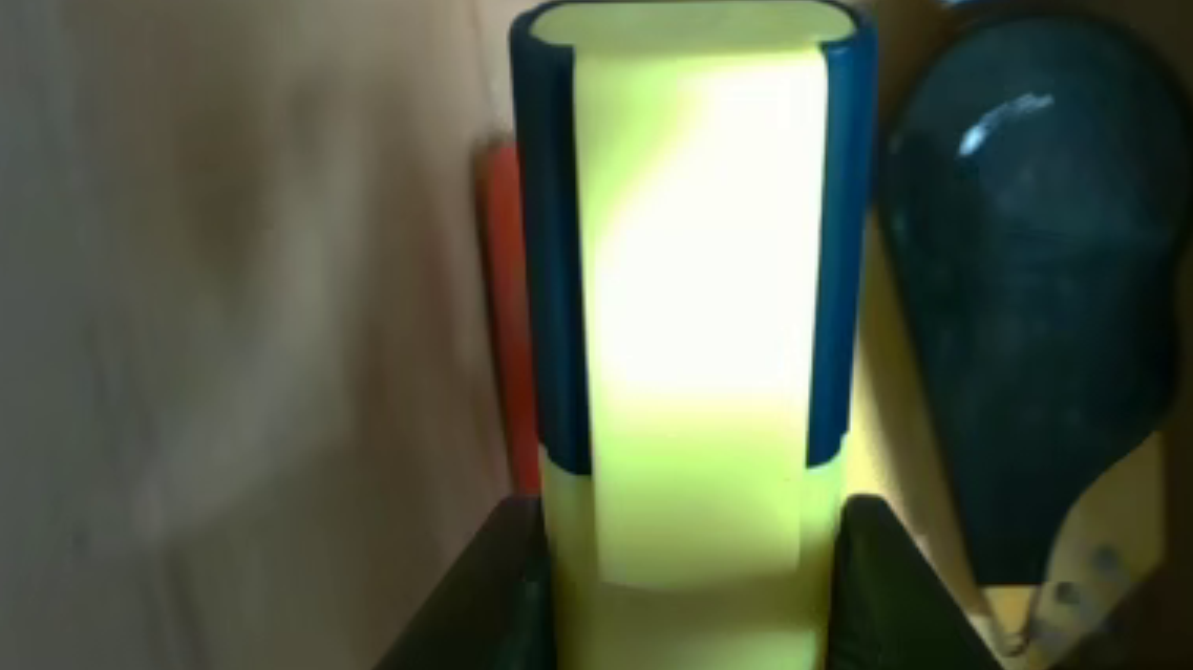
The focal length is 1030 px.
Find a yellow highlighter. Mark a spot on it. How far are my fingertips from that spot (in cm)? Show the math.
Where the fingertips would meet: at (675, 555), depth ≈ 9.5 cm
Yellow highlighter: at (694, 102), depth ≈ 6.3 cm
Forward = object depth - fingertip depth = 6.3 - 9.5 = -3.2 cm
Right of the fingertips ≈ 0.1 cm
Down from the fingertips ≈ -3.9 cm
Distance = sqrt(forward^2 + right^2 + down^2) = sqrt((-3.2)^2 + 0.1^2 + (-3.9)^2) = 5.0 cm
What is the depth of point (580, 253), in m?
0.066
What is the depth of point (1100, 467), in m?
0.156
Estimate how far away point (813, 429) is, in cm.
7.1
